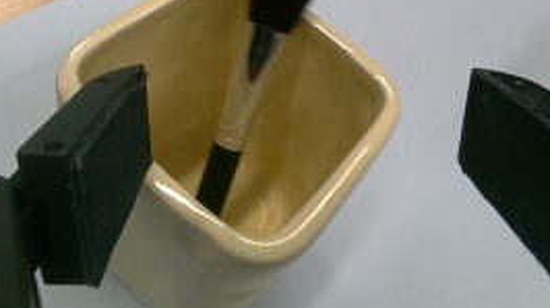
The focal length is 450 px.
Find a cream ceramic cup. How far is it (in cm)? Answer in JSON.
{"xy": [197, 261], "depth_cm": 11.8}
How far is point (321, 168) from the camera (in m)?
0.184
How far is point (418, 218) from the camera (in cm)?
25.2
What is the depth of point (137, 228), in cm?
13.2
